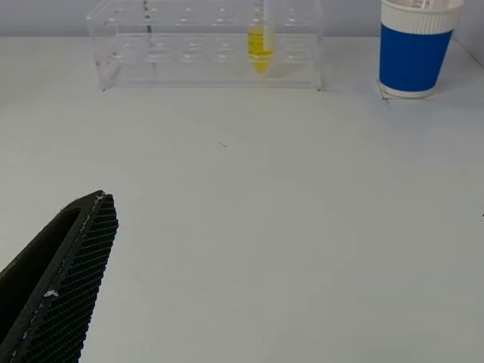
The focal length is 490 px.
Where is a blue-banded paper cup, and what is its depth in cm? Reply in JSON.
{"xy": [415, 28], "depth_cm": 45.3}
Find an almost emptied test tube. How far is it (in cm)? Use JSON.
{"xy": [261, 48], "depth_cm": 50.4}
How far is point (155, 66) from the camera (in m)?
0.531
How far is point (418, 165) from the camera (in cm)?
40.6
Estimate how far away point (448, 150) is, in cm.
42.6
